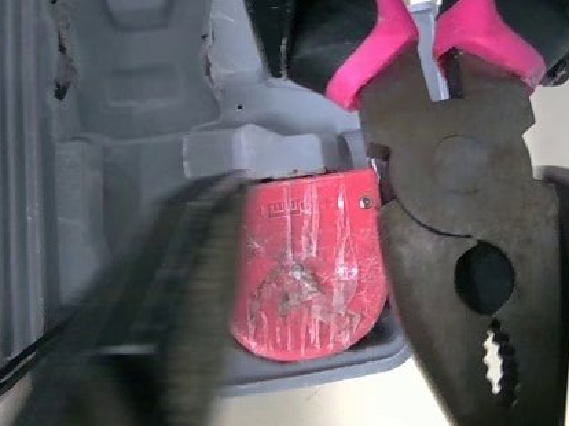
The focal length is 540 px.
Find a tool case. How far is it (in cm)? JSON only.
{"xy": [110, 30], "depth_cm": 19.1}
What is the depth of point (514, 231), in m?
0.080
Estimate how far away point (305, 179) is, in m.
0.183
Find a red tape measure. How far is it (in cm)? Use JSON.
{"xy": [307, 263], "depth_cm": 18.2}
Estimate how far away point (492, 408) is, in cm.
7.5
